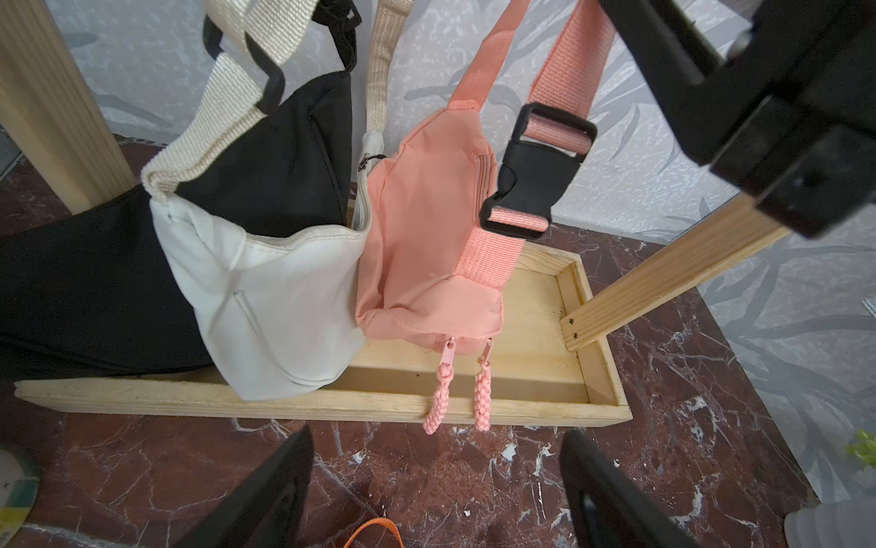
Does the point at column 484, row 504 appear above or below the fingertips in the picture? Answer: below
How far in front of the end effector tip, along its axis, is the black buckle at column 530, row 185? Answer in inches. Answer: 4.0
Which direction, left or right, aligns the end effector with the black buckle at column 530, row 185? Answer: right
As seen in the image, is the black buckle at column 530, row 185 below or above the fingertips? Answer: above
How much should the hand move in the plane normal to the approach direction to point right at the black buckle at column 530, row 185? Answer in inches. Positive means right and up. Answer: 2.0, 2.1
